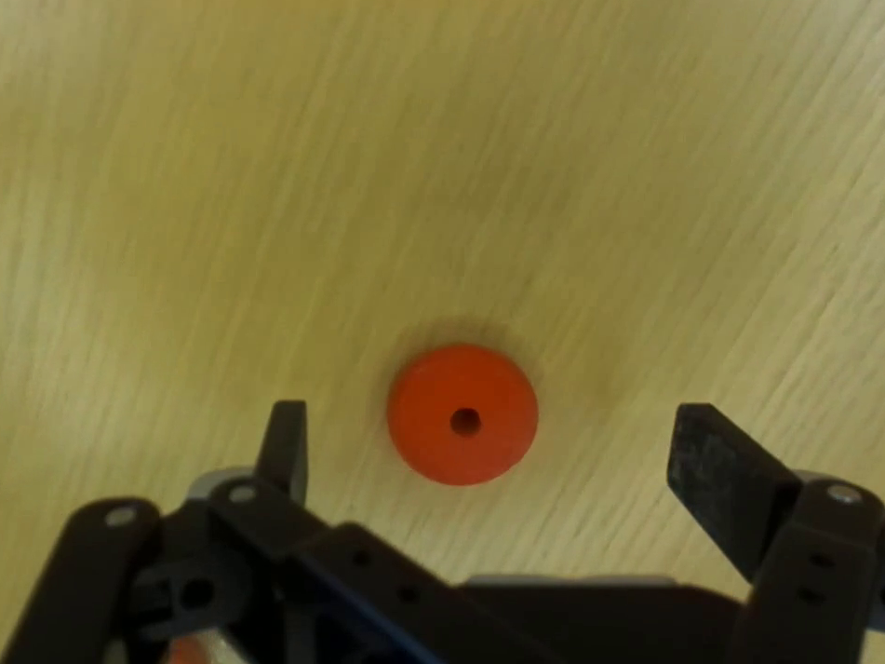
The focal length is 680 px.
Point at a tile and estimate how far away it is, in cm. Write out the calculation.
Pixel: (462, 375)
Edges: (386, 414), (538, 414)
Span in pixels = 538 - 386 = 152 px
True span ≈ 3.7 cm
Depth = focal length · true span / span in pixels = 680 · 3.7 / 152 = 16.6 cm
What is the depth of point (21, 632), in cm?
8.4
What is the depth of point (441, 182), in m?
0.162
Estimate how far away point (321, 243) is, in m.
0.167
